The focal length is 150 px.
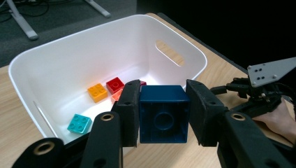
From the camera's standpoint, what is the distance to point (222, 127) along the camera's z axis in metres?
0.070

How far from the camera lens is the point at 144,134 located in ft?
0.315

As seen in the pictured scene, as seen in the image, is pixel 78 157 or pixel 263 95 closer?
pixel 78 157

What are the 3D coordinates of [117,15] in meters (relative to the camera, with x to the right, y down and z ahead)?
(-0.348, -0.778, 1.718)

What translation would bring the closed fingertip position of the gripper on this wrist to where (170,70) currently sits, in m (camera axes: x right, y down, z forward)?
(0.040, -0.038, 0.236)

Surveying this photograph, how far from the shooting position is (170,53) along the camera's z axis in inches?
18.90

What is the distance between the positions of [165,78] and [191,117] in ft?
0.920

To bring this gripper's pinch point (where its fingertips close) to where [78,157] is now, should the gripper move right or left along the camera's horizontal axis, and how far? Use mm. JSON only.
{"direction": "left", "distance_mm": 38}

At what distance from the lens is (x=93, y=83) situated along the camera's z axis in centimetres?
34.7

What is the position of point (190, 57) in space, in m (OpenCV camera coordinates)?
(0.081, -0.051, 0.289)

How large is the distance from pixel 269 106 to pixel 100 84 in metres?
0.351

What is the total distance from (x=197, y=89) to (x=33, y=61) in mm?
237

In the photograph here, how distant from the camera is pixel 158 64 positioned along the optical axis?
37.0 centimetres

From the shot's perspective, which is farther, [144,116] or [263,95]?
[263,95]

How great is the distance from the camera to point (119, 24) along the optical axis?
0.292 metres

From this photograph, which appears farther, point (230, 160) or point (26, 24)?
point (26, 24)

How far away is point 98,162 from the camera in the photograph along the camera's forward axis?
4.8cm

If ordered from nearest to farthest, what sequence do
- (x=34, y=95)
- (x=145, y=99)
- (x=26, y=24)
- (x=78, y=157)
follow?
(x=78, y=157), (x=145, y=99), (x=34, y=95), (x=26, y=24)

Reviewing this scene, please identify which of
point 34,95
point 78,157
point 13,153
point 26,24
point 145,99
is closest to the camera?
point 78,157

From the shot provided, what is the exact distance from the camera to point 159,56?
0.352 metres

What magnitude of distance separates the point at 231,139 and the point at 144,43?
324 millimetres

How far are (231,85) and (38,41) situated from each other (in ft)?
4.897

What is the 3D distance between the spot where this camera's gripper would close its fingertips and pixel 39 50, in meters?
0.204

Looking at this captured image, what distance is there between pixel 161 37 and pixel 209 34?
92.9 cm

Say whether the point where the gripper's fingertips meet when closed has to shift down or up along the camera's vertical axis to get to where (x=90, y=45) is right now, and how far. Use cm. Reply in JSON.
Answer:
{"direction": "up", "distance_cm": 7.8}

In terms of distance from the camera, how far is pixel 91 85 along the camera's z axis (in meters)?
0.347

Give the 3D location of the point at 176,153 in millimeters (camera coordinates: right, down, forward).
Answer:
(56, 137, 302)
